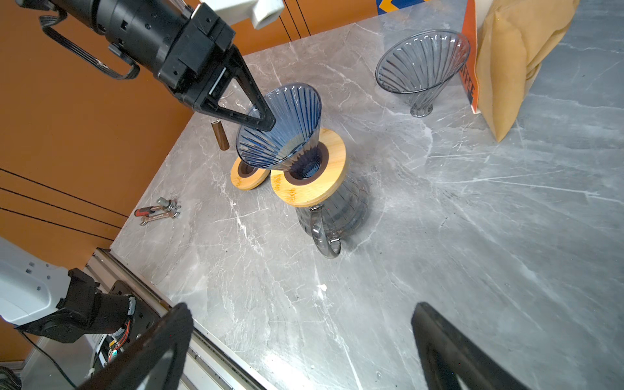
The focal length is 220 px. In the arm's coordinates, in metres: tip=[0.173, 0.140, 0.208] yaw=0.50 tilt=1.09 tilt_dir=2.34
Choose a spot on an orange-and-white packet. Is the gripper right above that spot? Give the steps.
Orange-and-white packet: at (470, 50)
Going straight down, the gripper lands at: (383, 325)
Offset right in the picture ≈ 0.164 m
Offset up in the picture ≈ 0.257 m
Picture right, in the arm's axes = (cos(yaw), sin(yaw)) = (cos(0.50), sin(0.50)) = (0.878, 0.479)
Picture up, in the arm's axes = (-sin(yaw), cos(yaw)) = (-0.479, 0.878)
Move = offset right × picture right + offset up × picture up = 0.164 × (0.878, 0.479) + 0.257 × (-0.479, 0.878) = (0.021, 0.304) m
Goal = tip + move = (0.173, 0.140) + (0.021, 0.304) = (0.194, 0.444) m
Length of the move = √(0.021² + 0.304²) = 0.305 m
Lined up (within 0.02 m)? 0.305 ≥ 0.02, so no
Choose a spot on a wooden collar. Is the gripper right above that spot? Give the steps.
Wooden collar: at (324, 184)
Going straight down, the gripper lands at: (383, 325)
Offset right in the picture ≈ -0.019 m
Offset up in the picture ≈ 0.121 m
Picture right, in the arm's axes = (cos(yaw), sin(yaw)) = (cos(0.50), sin(0.50)) = (0.878, 0.479)
Picture up, in the arm's axes = (-sin(yaw), cos(yaw)) = (-0.479, 0.878)
Move = offset right × picture right + offset up × picture up = -0.019 × (0.878, 0.479) + 0.121 × (-0.479, 0.878) = (-0.075, 0.097) m
Goal = tip + move = (0.173, 0.140) + (-0.075, 0.097) = (0.098, 0.237) m
Length of the move = √((-0.075)² + 0.097²) = 0.123 m
Lined up (within 0.02 m)? 0.123 ≥ 0.02, so no
